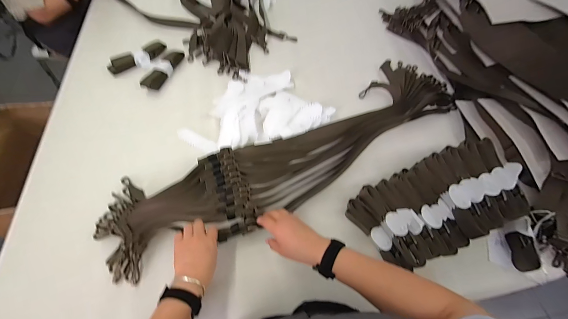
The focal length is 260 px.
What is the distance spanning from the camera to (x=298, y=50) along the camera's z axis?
1.009 meters

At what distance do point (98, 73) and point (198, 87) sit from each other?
0.315 metres

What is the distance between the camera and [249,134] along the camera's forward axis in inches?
28.75

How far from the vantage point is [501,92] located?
0.802 m

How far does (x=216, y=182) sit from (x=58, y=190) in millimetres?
367

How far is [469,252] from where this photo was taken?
2.039ft

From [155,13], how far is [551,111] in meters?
1.354

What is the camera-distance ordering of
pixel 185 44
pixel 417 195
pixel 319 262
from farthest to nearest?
1. pixel 185 44
2. pixel 417 195
3. pixel 319 262

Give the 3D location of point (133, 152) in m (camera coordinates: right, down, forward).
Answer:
(-0.403, -0.018, 0.696)

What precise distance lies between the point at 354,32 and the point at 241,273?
0.994 meters

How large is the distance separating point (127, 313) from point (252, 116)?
0.528 metres

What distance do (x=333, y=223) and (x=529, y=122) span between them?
622 mm

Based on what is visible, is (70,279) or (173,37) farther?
(173,37)

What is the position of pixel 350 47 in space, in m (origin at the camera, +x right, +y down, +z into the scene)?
(0.261, -0.443, 1.024)

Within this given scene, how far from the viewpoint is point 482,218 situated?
21.34 inches

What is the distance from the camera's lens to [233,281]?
0.544m

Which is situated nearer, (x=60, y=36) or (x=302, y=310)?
(x=302, y=310)

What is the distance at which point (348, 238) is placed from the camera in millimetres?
630

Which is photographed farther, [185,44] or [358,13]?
[358,13]

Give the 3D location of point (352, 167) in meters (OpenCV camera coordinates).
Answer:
(0.187, 0.022, 0.711)

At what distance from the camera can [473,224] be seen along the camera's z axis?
0.540 metres

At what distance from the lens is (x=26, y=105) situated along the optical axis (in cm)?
91.0

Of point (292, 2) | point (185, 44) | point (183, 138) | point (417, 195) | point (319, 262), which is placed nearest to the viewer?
point (319, 262)
